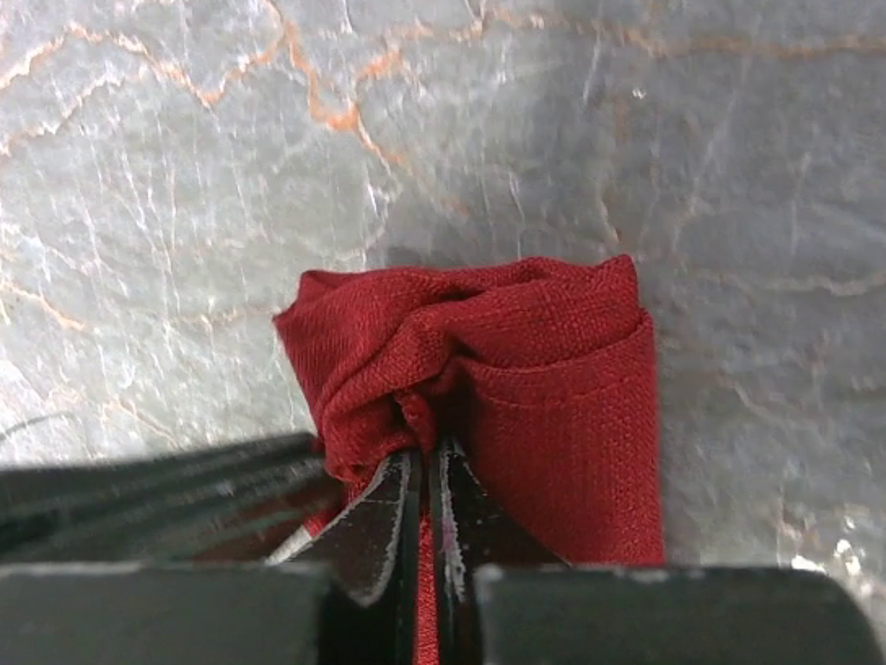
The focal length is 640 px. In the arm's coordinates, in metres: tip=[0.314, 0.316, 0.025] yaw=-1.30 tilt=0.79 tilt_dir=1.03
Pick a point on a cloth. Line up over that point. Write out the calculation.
Cloth: at (525, 359)
Where the gripper would land: (458, 431)
Offset right in the picture: about 0.028 m
Offset up in the picture: about 0.030 m
Picture right, in the arm's axes = (cos(yaw), sin(yaw)) = (cos(-1.30), sin(-1.30)) = (0.267, -0.964)
Picture up, in the arm's axes = (-sin(yaw), cos(yaw)) = (0.964, 0.267)
Move = offset right * picture right + offset up * picture up = 0.028 * (0.267, -0.964) + 0.030 * (0.964, 0.267) = (0.036, -0.019) m
Goal = tip + move = (0.314, 0.316) + (0.036, -0.019) = (0.350, 0.297) m
Distance to move = sqrt(0.036^2 + (-0.019)^2) = 0.041 m
Lined up before moving (within 0.02 m)? 0.041 >= 0.02, so no
